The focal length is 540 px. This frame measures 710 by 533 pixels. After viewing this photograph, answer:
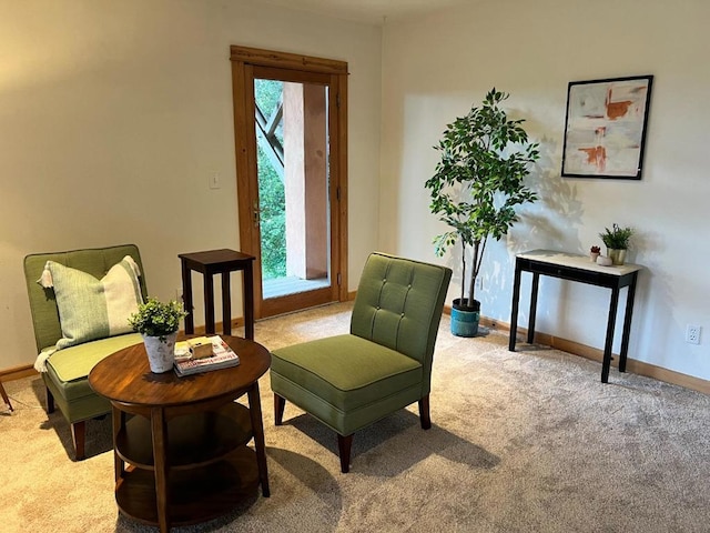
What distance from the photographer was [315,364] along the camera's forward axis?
8.34ft

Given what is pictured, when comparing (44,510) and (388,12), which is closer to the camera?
(44,510)

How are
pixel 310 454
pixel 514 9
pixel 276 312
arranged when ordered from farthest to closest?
pixel 276 312 → pixel 514 9 → pixel 310 454

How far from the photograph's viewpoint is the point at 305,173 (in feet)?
15.3

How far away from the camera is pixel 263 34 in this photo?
4129mm

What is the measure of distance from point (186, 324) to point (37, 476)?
1313mm

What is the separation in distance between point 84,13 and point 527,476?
3593 millimetres

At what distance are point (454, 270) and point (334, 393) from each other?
8.33 ft

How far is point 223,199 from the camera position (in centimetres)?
414

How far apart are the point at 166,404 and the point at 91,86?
95.9 inches

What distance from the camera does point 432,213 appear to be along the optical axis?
15.3 ft

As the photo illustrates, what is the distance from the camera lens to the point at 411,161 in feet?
15.8

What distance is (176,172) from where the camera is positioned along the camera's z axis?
12.7 ft

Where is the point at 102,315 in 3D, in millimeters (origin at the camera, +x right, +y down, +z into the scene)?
(-1338, 262, 2854)

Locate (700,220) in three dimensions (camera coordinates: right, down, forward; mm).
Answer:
(2044, -272, 3184)

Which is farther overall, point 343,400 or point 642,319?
point 642,319

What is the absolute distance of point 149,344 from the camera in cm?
207

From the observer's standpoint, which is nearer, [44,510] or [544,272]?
[44,510]

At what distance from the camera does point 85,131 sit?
3414 mm

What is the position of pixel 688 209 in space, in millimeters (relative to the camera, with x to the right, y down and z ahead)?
(1998, -342, 3225)

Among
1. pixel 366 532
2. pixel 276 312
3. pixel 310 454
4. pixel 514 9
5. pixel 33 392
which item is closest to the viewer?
pixel 366 532

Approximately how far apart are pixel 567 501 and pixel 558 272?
1641 millimetres

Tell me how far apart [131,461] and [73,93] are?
2.41 m
